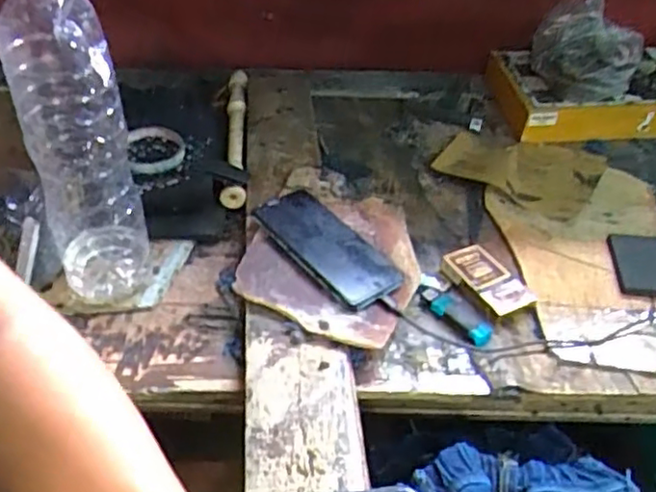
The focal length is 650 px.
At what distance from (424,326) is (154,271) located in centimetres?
29.2

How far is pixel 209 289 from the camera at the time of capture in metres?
0.68

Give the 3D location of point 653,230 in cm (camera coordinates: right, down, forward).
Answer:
(38.9, -1.8, 77.2)

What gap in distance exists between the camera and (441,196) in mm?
824

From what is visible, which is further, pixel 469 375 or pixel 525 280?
pixel 525 280

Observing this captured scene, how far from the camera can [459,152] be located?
87.7 centimetres

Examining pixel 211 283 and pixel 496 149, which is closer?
pixel 211 283

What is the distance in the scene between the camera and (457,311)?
656 millimetres

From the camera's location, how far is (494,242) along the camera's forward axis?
2.476 feet

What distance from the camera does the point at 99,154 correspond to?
57.5 cm

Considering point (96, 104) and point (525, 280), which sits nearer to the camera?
point (96, 104)

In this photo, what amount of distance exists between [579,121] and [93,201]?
672mm

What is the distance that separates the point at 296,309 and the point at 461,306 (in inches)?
6.90

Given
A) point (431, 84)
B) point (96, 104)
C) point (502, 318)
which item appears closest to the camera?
point (96, 104)

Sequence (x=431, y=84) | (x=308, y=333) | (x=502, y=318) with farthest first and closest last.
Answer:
(x=431, y=84)
(x=502, y=318)
(x=308, y=333)

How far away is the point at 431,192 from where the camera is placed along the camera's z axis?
0.83 meters

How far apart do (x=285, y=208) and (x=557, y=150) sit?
1.395 ft

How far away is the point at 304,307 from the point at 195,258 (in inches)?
6.58

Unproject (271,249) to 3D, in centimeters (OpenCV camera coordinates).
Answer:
(-5.9, 0.4, 66.7)

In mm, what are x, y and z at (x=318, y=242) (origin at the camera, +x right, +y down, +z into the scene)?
(-10, -4, 671)

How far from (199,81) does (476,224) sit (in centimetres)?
51.7

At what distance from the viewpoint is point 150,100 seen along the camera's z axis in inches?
35.90

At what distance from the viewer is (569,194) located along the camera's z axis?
815 mm
